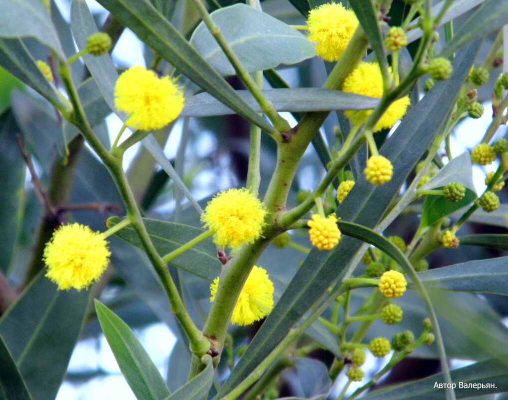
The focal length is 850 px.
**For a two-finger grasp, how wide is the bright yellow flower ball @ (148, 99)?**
Approximately 0.012 m.

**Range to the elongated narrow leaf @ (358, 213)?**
Approximately 0.173 m.

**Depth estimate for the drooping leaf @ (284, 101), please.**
Approximately 0.160 m.

